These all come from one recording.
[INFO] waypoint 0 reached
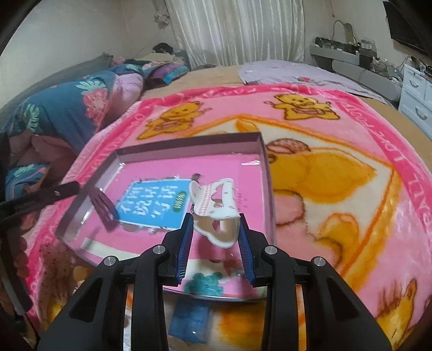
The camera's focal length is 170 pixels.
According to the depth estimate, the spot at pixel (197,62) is 213.9 cm from the camera.
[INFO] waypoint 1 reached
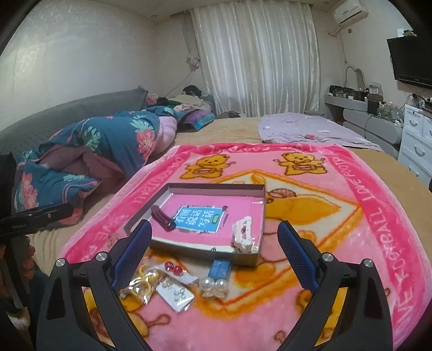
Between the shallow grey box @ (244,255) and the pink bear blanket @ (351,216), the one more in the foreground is the shallow grey box.
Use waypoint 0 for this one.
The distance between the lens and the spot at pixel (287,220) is 17.1 cm.
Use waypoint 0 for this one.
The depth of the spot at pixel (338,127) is 28.4 cm.
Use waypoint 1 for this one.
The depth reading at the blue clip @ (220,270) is 23.9 cm.
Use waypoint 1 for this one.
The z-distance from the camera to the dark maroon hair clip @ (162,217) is 39.8 cm.
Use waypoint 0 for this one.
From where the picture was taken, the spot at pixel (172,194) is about 22.5 cm away.
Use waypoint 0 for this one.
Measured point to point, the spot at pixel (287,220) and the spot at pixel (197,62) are 271.4 cm apart.
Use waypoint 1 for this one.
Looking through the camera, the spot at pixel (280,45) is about 190.2 cm away.
